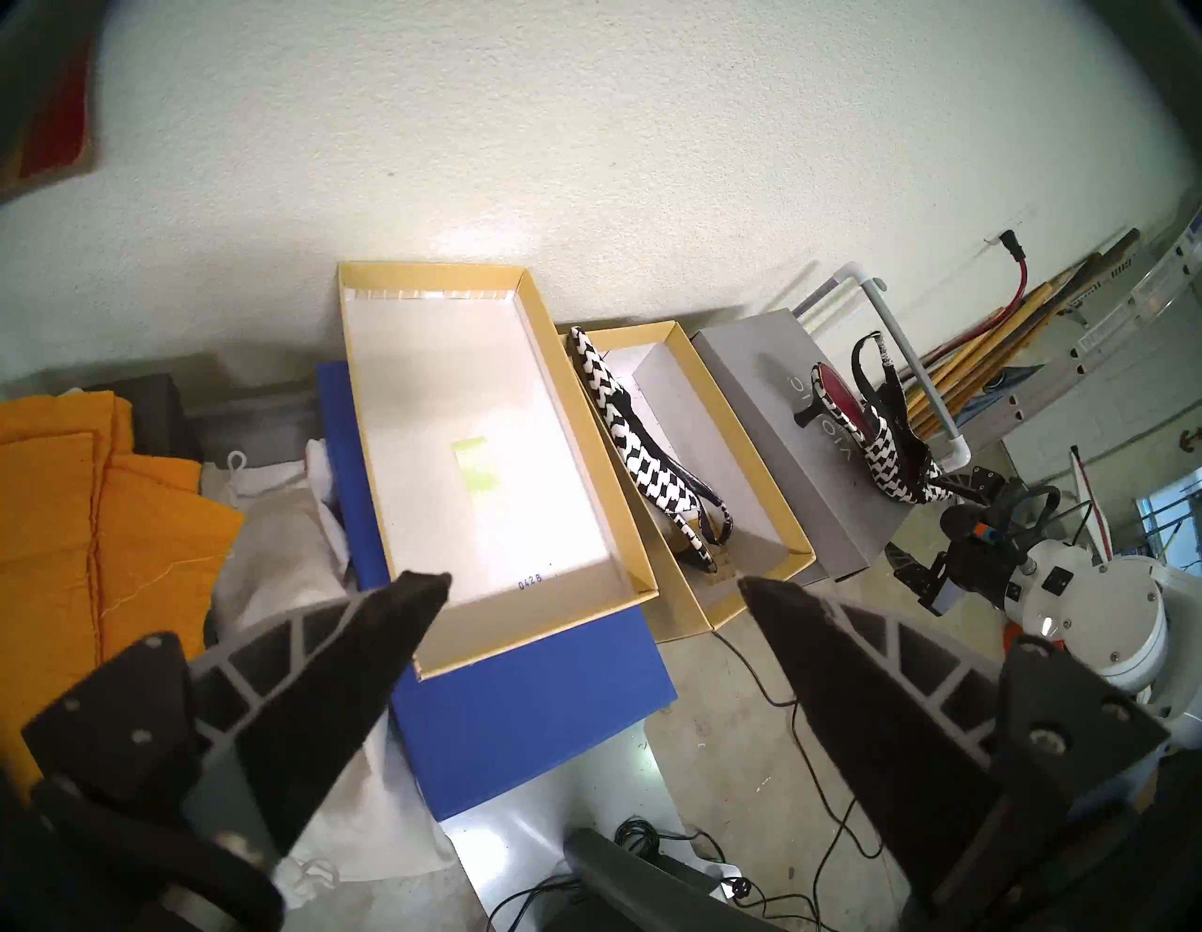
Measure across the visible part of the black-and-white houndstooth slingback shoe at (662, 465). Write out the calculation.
Real size ≈ 21.9 cm
Edges: (590, 341), (707, 541)
Size in the image = √((707 − 590)² + (541 − 341)²) = 232 px
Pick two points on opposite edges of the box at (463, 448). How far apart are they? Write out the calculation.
Real size ≈ 15.6 cm
Edges: (368, 475), (590, 414)
Size in the image = √((590 − 368)² + (475 − 414)²) = 230 px
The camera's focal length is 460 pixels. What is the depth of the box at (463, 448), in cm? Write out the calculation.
Distance from the camera = focal length × real size / size in the image = 460 × 15.6 / 230 = 31.2 cm
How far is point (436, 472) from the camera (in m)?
0.30
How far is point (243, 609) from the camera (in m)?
0.24
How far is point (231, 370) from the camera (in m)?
0.34
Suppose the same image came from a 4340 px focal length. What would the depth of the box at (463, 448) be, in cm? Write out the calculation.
Distance from the camera = focal length × real size / size in the image = 4340 × 15.6 / 230 = 294.4 cm
